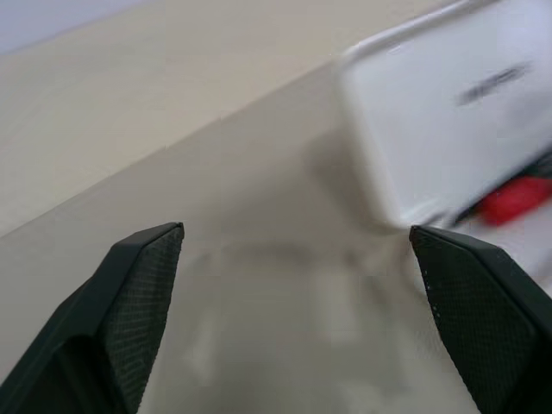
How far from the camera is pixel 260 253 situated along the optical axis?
0.492 feet

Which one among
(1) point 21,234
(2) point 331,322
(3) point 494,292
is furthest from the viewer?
(1) point 21,234

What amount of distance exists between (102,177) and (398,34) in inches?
6.70

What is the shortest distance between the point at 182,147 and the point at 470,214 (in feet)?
0.52

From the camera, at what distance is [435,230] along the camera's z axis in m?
0.09

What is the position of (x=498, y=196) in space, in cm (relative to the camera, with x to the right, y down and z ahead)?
(9.7, -0.5, 14.5)

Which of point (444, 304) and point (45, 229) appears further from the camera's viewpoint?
point (45, 229)

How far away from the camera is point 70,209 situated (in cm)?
18.4

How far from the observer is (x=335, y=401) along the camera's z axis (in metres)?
0.11

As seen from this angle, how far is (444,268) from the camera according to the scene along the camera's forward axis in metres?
0.09

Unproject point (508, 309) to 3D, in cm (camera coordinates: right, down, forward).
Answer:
(4.3, 1.9, 6.2)

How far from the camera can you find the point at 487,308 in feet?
0.22

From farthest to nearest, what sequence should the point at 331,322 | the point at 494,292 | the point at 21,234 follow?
the point at 21,234
the point at 331,322
the point at 494,292

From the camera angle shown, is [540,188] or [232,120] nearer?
[540,188]

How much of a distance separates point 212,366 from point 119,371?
61 mm

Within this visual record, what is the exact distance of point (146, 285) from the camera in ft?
0.24

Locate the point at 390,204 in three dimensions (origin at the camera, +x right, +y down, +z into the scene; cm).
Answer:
(4.9, -0.2, 14.3)

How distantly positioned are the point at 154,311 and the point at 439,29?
14.2 centimetres

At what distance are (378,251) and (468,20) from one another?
0.10 m

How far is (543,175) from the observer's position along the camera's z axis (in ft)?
0.49

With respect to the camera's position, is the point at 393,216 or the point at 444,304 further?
the point at 393,216

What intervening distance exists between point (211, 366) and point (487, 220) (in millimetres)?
128

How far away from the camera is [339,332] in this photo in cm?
12.7
